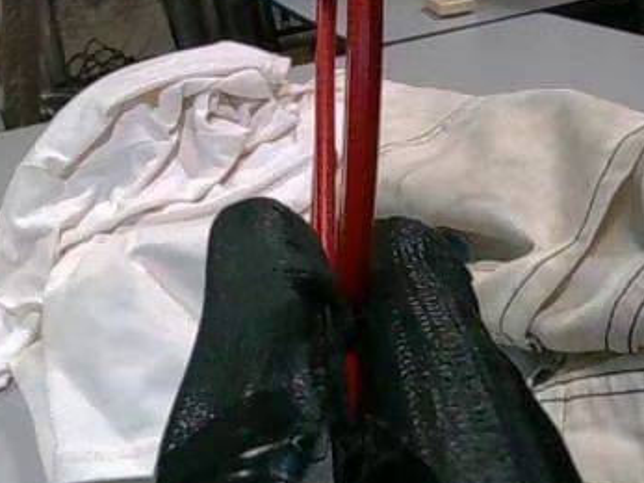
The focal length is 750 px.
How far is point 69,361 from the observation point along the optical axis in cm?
30.0

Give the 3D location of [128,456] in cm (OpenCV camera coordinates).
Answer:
(-6.9, 7.6, 27.0)

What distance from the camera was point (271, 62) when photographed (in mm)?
455

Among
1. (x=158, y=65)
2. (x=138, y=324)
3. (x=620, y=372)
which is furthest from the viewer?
(x=158, y=65)

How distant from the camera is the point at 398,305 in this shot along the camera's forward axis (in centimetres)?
7.5

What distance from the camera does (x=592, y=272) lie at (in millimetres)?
241

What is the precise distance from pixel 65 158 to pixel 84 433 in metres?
0.174

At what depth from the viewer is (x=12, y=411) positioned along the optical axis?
325 mm

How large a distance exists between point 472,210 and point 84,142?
21.9 cm

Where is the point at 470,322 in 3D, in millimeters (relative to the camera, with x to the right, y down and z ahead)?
(14, 7, 73)

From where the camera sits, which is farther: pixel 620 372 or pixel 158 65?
pixel 158 65

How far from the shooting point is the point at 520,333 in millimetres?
256

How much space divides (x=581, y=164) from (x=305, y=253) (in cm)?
21.6

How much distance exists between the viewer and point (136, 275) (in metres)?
0.303

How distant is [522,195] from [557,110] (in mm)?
51

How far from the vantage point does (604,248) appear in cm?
24.4

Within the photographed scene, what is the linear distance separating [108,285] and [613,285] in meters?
0.188

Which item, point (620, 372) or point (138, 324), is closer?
point (620, 372)

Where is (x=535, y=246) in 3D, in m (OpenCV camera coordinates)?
(0.073, 0.001, 0.268)

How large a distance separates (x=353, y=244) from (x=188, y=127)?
1.116 feet

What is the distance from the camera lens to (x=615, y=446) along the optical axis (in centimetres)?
22.9

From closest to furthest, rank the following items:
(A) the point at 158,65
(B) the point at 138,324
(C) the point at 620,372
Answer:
(C) the point at 620,372, (B) the point at 138,324, (A) the point at 158,65
